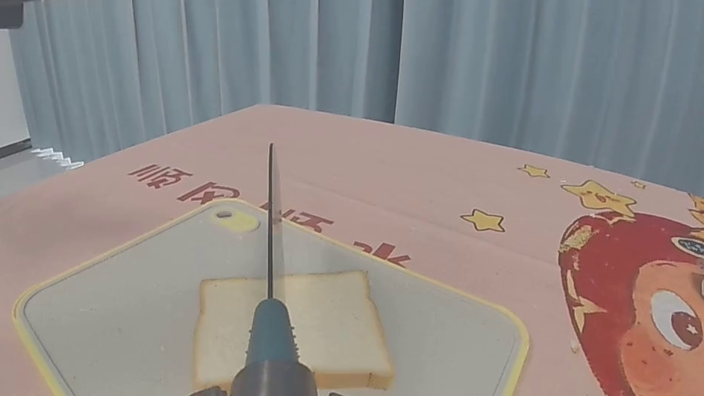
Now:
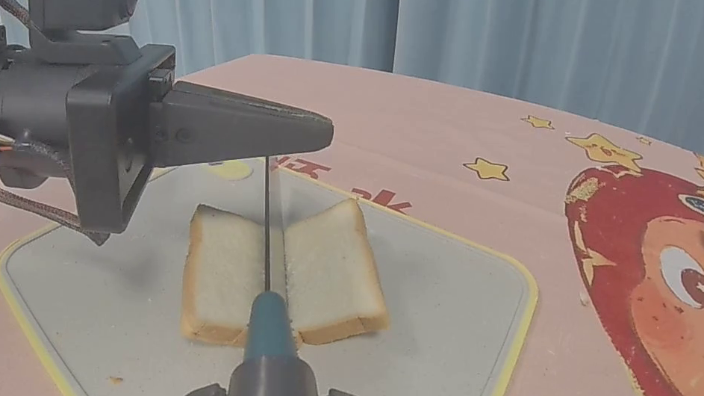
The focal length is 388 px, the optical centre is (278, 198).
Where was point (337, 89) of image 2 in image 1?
[340, 140]
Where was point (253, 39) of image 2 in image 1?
[260, 91]
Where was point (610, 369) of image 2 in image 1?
out of view
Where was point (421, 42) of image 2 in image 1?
[421, 94]
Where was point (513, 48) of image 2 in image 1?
[511, 94]
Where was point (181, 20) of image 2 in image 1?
[190, 70]
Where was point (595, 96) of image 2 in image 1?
[593, 139]
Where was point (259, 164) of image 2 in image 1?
[264, 216]
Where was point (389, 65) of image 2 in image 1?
[390, 117]
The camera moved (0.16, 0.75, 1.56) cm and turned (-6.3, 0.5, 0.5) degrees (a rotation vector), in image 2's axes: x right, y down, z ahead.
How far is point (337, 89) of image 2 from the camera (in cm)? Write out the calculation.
Match in image 1: (340, 140)
Lens distortion: small
With the camera's turn undone = (340, 140) rotated by (6.3, -0.5, -0.5) degrees = (337, 95)
Parallax in y = 95 - 89 = 6 px, too small to triangulate
Estimated depth: about 45.9 cm
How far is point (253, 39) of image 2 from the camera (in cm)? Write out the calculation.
Match in image 1: (260, 91)
Lens distortion: too large to triangulate
Estimated depth: about 126.9 cm
